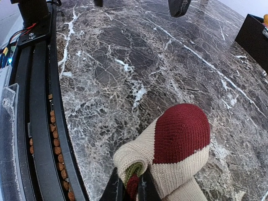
For the black rail near 40,125 and pixel 99,55, whose distance to the camera is larger? -> pixel 99,55
What margin of depth does the table near 125,63 have over pixel 208,120? (in mm) -> 41
Could you estimate how far pixel 62,65 is from the camera? (in mm) -> 174
What's the depth to the striped sock near 180,136? (in mm) -> 88
Can you estimate how far pixel 98,115 is from the black rail near 40,125? (in mm) -> 64
If I'm looking through this camera, how far away is pixel 41,152? (in mm) -> 111
